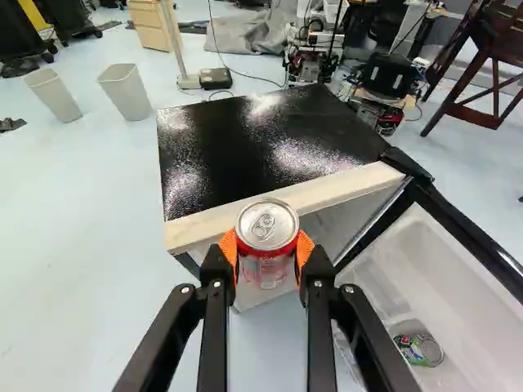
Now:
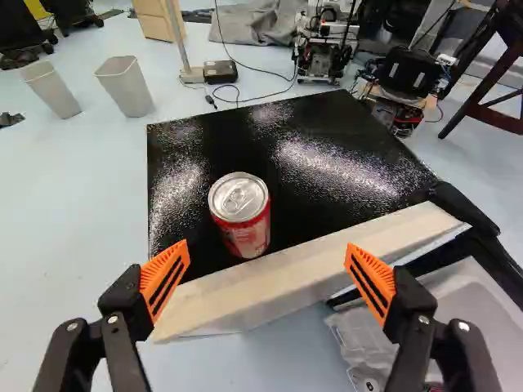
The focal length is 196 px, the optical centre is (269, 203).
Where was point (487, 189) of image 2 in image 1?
[466, 180]
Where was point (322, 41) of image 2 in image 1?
[310, 49]
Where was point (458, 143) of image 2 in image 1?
[439, 140]
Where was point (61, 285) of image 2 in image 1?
[66, 274]
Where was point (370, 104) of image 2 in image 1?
[355, 105]
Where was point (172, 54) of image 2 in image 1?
[169, 62]
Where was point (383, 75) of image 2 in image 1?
[365, 78]
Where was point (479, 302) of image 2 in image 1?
[424, 237]
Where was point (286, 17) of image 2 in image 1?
[277, 28]
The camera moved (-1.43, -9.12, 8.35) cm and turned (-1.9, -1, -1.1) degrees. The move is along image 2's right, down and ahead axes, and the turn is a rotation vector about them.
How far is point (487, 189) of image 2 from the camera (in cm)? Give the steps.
In image 1: (466, 180)
Lens distortion: too large to triangulate
Estimated depth ~ 137.8 cm
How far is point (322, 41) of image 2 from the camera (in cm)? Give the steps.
In image 1: (310, 49)
Lens distortion: small
Without the rotation = (310, 49) rotated by (1.9, 1, 1.1) degrees = (318, 38)
Disparity in x = 318 - 322 = -4 px, too small to triangulate
Estimated depth ~ 181.0 cm
